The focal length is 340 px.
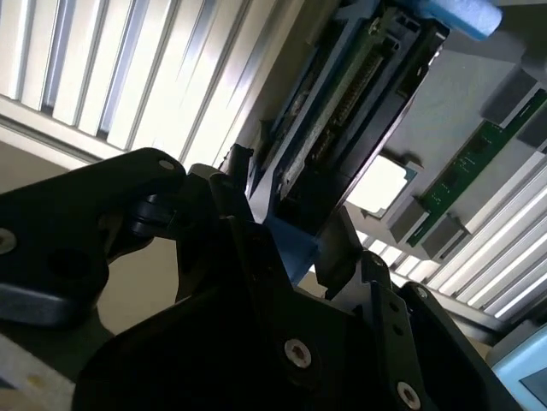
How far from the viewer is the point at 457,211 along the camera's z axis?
0.919 ft

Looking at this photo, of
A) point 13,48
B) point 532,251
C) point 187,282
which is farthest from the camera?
point 532,251

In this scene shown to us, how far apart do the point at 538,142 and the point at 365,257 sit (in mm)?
194

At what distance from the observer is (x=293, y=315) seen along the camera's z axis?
0.074 metres

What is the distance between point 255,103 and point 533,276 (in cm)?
31.4

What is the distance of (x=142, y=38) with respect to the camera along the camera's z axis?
22.4 cm

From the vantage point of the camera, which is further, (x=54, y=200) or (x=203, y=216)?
(x=203, y=216)

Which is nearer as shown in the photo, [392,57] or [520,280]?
[392,57]

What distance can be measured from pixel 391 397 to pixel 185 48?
0.756 feet

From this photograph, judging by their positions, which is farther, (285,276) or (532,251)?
(532,251)

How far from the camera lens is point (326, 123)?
97mm

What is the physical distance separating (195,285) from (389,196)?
8.03 inches

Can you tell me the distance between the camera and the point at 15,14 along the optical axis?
219 millimetres

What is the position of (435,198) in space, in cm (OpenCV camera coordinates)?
(12.6, -0.4, 26.1)

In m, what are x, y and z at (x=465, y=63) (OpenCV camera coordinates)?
(0.127, -0.092, 0.220)

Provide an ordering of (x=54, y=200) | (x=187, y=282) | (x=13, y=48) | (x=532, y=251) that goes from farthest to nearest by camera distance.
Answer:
(x=532, y=251) → (x=13, y=48) → (x=187, y=282) → (x=54, y=200)

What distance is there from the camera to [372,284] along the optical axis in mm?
101

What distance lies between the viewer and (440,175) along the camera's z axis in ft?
0.859

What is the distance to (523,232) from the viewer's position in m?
0.298

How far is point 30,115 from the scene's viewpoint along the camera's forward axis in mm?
253

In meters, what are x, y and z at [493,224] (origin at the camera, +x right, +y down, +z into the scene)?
(0.194, 0.018, 0.294)

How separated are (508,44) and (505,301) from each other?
314 mm

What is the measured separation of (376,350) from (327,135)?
58 millimetres
